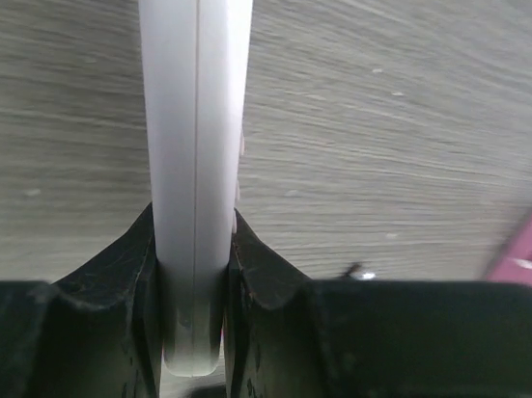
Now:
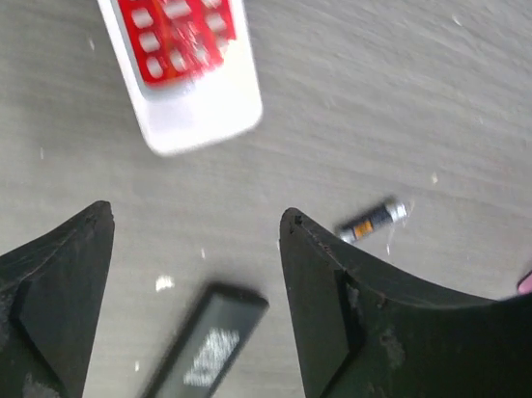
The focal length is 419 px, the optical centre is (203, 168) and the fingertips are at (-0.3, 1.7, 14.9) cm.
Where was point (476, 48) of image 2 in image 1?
[413, 112]
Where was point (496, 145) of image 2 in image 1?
[438, 192]
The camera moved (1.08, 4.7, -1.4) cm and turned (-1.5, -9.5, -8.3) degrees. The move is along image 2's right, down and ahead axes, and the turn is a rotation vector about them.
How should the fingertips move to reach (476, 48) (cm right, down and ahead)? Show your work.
In image 1: (413, 112)
Lens distortion: small
With the camera's turn undone = (413, 112) rotated by (1.5, 9.5, 8.3) degrees = (517, 134)
Parallax in y = 134 - 48 = 86 px
Pixels from centre = 134 - 168 = -34 px
Depth = (focal length * move down - pixels from centre * move ahead) / parallax = (419 * 4.7 - (-34) * (-1.4)) / 86 = (1969.3 - 47.6) / 86 = 1921.7 / 86 = 22.3 cm
Right of the camera ≈ 14.7 cm
Down from the camera ≈ -6.5 cm
From the fingertips = (right, down, depth) - fingertips = (14.7, -6.5, 22.3) - (-0.3, 1.7, 14.9) = (15.0, -8.2, 7.4) cm
If I closed now, would that point be between the fingertips? no
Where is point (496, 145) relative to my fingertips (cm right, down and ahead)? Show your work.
In image 1: (438, 192)
Lens distortion: small
With the camera's turn undone = (438, 192) rotated by (1.5, 9.5, 8.3) degrees = (533, 226)
Parallax in y = 226 - 145 = 81 px
Pixels from centre = 226 - 168 = 58 px
Depth = (focal length * move down - pixels from centre * move ahead) / parallax = (419 * 4.7 - 58 * (-1.4)) / 81 = (1969.3 - (-81.2)) / 81 = 2050.5 / 81 = 25.3 cm
Right of the camera ≈ 18.0 cm
Down from the camera ≈ -1.4 cm
From the fingertips = (right, down, depth) - fingertips = (18.0, -1.4, 25.3) - (-0.3, 1.7, 14.9) = (18.3, -3.1, 10.4) cm
If I closed now, would that point be between the fingertips? no
